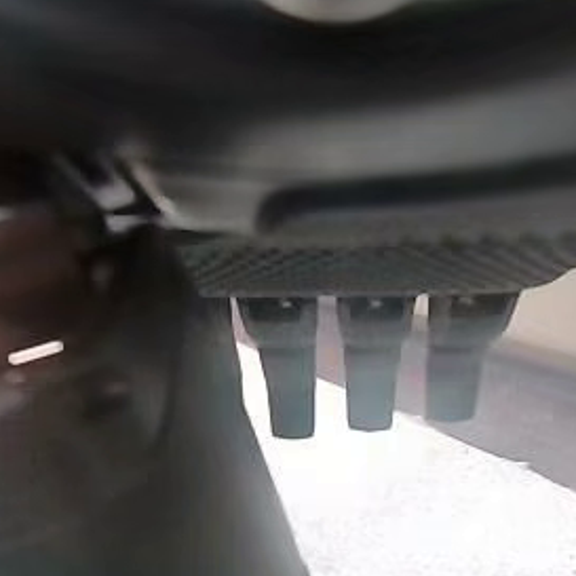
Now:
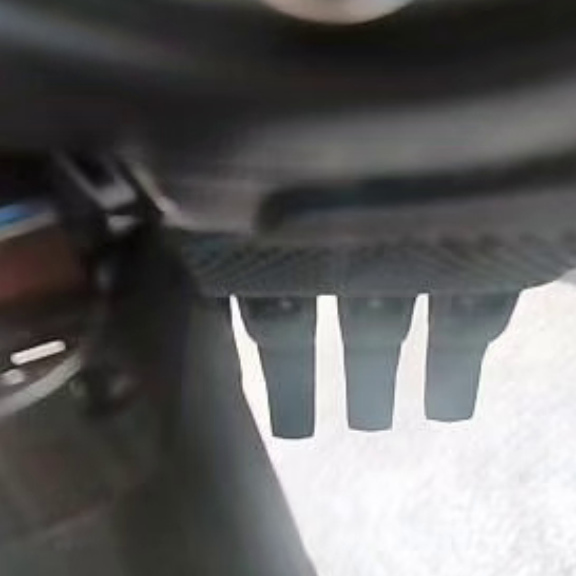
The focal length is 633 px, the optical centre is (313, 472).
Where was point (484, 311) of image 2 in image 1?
on the gripper
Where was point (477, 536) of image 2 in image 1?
out of view
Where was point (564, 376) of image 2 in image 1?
out of view
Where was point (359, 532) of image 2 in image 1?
out of view
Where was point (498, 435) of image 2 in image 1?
out of view
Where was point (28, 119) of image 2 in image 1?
on the gripper
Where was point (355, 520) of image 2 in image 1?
out of view
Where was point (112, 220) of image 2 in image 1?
on the gripper
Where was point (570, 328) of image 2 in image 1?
out of view
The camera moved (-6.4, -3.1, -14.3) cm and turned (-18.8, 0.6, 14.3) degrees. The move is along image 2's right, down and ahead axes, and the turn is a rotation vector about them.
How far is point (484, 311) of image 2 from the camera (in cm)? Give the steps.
Match in image 1: it moves with the camera, so can't triangulate
Depth ≈ 10.3 cm
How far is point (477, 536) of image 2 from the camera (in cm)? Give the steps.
Match in image 1: out of view, so can't triangulate
Depth ≈ 66.1 cm
